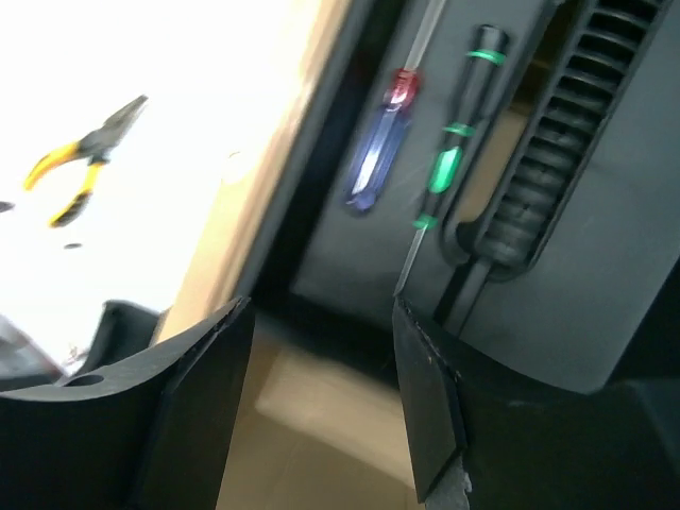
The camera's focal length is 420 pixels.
Prompt: If I put my fingers on the left side of the pliers @ (96, 148), from the camera's view, are they between the pliers @ (96, 148) and the blue-handled screwdriver @ (372, 162)?
1. yes 2. no
Response: 2

Prompt: Which of the gripper's sides, right or left, faces away from the pliers @ (96, 148) from the wrist camera's view?
1. right 2. left
Response: 1

